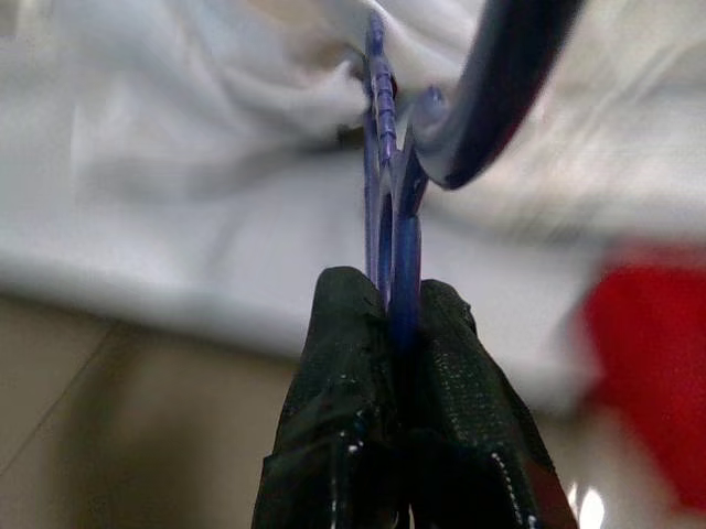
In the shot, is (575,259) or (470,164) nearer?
(470,164)

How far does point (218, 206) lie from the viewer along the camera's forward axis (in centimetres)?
25.3

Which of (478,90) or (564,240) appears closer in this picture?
(478,90)

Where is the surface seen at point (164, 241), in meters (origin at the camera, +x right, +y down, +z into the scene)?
(-0.103, -0.010, 0.239)

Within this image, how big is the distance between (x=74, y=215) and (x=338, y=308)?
24.1 centimetres

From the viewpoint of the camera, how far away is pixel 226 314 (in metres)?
0.207

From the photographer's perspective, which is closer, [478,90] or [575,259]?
[478,90]

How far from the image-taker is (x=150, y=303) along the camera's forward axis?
0.211 m

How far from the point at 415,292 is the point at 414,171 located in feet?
0.064

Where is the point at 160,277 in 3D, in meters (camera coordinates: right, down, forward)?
(-0.098, 0.008, 0.223)

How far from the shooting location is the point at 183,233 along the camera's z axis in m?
0.243

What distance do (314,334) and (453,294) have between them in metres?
0.028

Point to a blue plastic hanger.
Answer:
[386,165]

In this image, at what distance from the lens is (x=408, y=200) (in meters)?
0.073

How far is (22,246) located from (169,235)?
77 mm

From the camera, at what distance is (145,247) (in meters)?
0.237

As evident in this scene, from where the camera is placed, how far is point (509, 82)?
0.168 feet

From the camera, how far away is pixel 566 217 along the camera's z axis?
0.222m
